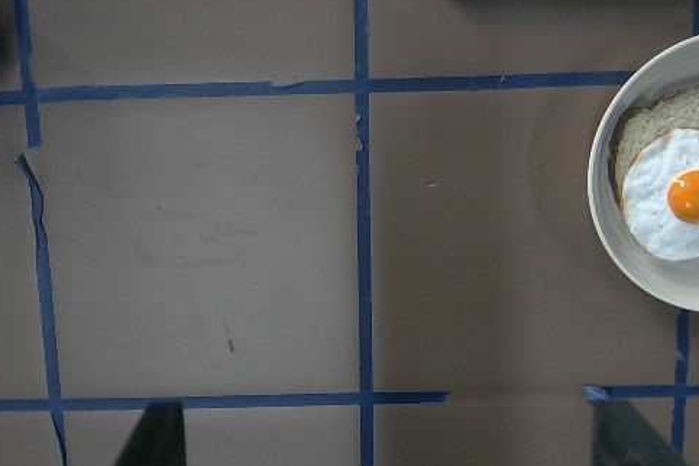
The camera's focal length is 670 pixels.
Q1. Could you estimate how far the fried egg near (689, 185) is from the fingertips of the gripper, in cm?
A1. ~38.0 cm

